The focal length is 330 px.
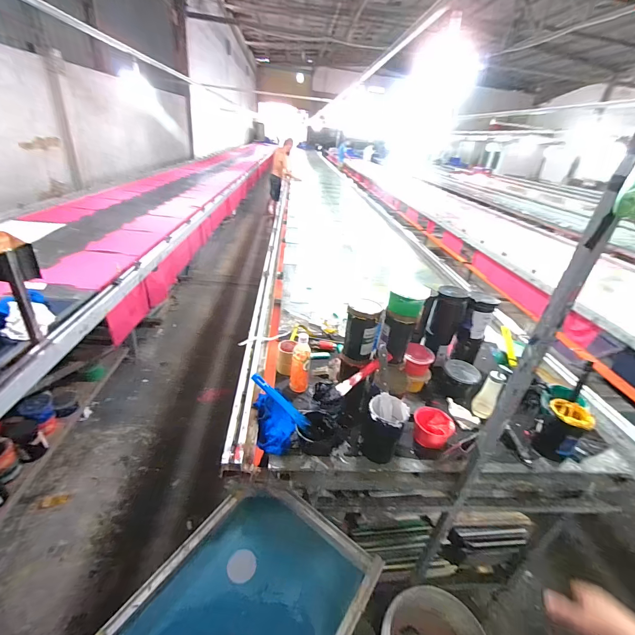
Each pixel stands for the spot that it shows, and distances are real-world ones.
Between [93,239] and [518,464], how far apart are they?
282.5cm

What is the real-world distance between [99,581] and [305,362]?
1314 mm

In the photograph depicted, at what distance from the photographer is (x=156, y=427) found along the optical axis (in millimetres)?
2004

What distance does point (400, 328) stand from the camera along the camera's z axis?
1.015 meters

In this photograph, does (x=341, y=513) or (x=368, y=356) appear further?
(x=341, y=513)

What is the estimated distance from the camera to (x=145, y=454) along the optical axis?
6.188 feet

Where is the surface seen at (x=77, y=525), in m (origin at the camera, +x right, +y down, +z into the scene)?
(-1.110, 0.960, 1.507)

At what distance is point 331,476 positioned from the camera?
0.896 m

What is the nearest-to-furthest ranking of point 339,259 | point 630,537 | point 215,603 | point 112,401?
point 215,603
point 630,537
point 112,401
point 339,259

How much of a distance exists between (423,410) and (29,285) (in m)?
1.967

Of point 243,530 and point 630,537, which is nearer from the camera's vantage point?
point 243,530

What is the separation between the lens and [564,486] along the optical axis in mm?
998

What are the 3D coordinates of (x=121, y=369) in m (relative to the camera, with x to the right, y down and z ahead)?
(-1.409, 0.375, 2.343)

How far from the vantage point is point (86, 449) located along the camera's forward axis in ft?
6.080

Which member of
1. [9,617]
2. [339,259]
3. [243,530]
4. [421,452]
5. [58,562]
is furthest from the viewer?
[339,259]

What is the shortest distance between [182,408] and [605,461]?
2.095m

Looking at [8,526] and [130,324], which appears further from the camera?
[130,324]

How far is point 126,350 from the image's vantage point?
2402mm

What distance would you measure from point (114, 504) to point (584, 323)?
112.44 inches

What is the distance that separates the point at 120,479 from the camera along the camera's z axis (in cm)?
172.1

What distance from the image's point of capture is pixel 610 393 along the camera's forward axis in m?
1.925

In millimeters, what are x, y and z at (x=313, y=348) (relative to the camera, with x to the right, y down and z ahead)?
(-18, 129, 1347)

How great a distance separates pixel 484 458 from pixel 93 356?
2.257 m
